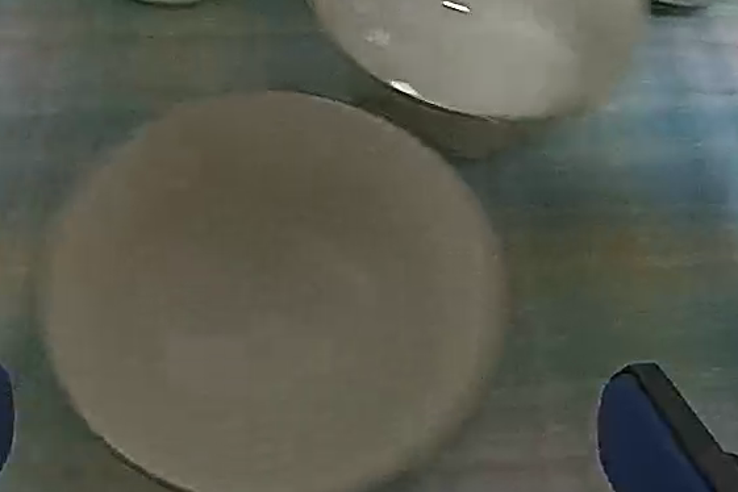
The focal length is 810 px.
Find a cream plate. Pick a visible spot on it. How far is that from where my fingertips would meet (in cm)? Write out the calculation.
Where the fingertips would meet: at (300, 350), depth: about 13.1 cm
Cream plate: at (275, 287), depth: about 24.3 cm
Ahead = object depth - fingertip depth = 24.3 - 13.1 = 11.2 cm
Right of the fingertips: about -0.8 cm
Down from the fingertips: about 1.0 cm
Distance = sqrt(ahead^2 + right^2 + down^2) = sqrt(11.2^2 + (-0.8)^2 + 1.0^2) = 11.3 cm
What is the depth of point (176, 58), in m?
0.36
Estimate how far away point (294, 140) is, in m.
0.25
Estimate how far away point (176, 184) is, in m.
0.24
